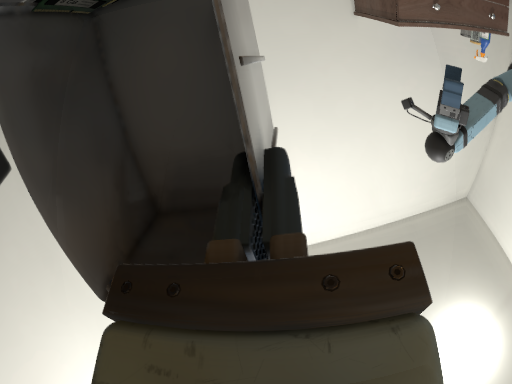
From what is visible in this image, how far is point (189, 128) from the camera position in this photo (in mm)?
215

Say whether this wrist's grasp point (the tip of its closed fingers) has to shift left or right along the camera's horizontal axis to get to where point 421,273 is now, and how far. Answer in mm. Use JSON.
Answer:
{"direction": "right", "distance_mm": 37}

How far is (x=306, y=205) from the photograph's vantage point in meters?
2.150

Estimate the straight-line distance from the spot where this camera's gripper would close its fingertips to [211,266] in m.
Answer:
0.070

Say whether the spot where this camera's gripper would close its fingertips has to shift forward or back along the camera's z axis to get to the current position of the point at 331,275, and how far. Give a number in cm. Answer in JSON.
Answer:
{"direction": "back", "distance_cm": 7.1}

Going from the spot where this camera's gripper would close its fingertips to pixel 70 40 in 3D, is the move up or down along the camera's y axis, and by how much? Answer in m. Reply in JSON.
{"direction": "up", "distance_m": 0.117}

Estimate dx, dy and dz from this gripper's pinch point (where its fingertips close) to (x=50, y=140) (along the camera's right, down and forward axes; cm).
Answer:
(-15.0, -2.9, 0.4)

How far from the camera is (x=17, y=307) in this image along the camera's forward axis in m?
0.696

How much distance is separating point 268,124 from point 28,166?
165 mm

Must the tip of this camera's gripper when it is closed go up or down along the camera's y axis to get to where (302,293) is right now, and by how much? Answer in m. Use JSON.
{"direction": "down", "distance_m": 0.032}

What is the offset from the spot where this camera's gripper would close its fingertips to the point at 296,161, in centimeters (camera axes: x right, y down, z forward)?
(28.8, -21.4, 168.4)

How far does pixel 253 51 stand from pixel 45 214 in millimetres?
171

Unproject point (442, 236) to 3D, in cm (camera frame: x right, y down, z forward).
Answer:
(201.0, 48.0, 220.0)

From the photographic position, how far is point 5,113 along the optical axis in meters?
0.096

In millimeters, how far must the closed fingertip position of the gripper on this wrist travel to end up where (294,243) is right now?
60

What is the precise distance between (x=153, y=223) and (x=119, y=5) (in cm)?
21.9

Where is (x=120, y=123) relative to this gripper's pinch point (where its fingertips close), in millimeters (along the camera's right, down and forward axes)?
(-136, -59, 83)

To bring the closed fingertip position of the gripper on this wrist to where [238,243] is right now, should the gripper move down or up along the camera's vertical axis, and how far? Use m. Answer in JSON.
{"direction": "down", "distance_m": 0.024}

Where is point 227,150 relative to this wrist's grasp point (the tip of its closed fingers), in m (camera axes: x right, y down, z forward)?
(-0.031, -0.030, 0.091)

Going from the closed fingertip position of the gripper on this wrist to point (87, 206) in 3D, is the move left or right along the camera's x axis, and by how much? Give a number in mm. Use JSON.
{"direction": "left", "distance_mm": 138}
